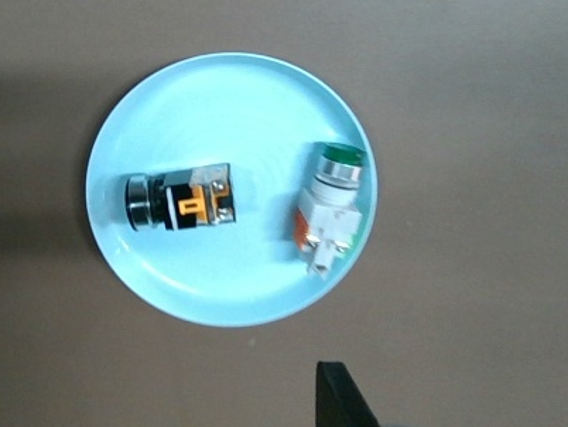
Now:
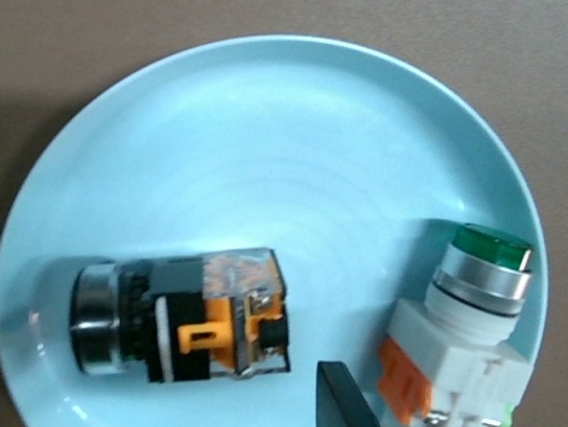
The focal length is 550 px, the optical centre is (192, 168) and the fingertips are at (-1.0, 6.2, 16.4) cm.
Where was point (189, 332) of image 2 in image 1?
[184, 204]
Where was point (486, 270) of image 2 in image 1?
[336, 166]
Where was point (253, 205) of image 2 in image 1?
[218, 140]
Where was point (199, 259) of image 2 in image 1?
[190, 170]
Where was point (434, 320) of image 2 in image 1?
[314, 194]
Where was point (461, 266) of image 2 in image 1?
[325, 166]
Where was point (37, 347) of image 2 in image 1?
[109, 219]
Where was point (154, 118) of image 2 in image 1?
[162, 97]
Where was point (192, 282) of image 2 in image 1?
[185, 180]
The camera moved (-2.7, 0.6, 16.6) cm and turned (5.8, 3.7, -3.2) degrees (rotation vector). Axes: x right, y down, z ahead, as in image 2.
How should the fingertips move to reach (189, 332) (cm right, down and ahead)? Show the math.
In image 1: (184, 204)
Lens distortion: small
With the camera's turn undone = (184, 204) rotated by (-5.8, -3.7, 3.2) degrees = (144, 259)
Shift in y = 259 − 332 = -73 px
Pixels from centre = 259 − 168 = 91 px
Depth = (focal length × move down − pixels from centre × move ahead) / shift = (550 × 0.6 − 91 × 16.6) / (-73) = (330 − 1510.6) / (-73) = -1180.6 / (-73) = 16.2 cm
Right of the camera = (x − centre x) × depth / focal length = (189 − 192) × 16.2 / 550 = -0.1 cm
Down from the camera = (y − centre y) × depth / focal length = (332 − 168) × 16.2 / 550 = 4.8 cm
From the fingertips = (right, down, depth) − fingertips = (-0.1, 4.8, 16.2) − (-1.0, 6.2, 16.4) = (0.9, -1.4, -0.2) cm
Between the fingers? maybe
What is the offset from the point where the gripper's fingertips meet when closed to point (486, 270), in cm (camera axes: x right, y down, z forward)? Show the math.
In image 1: (336, 166)
Lens distortion: small
With the camera's turn undone = (336, 166) rotated by (-5.8, -3.7, 3.2) degrees = (298, 228)
Shift in x = 298 − 486 = -188 px
Pixels from centre = 298 − 192 = 106 px
Depth = (focal length × move right − pixels from centre × move ahead) / shift = (550 × (-2.7) − 106 × 16.6) / (-188) = (-1485 − 1759.6) / (-188) = -3244.6 / (-188) = 17.3 cm
Right of the camera = (x − centre x) × depth / focal length = (486 − 192) × 17.3 / 550 = 9.2 cm
Down from the camera = (y − centre y) × depth / focal length = (270 − 168) × 17.3 / 550 = 3.2 cm
From the fingertips = (right, down, depth) − fingertips = (9.2, 3.2, 17.3) − (-1.0, 6.2, 16.4) = (10.2, -3.0, 0.9) cm
Between the fingers? no
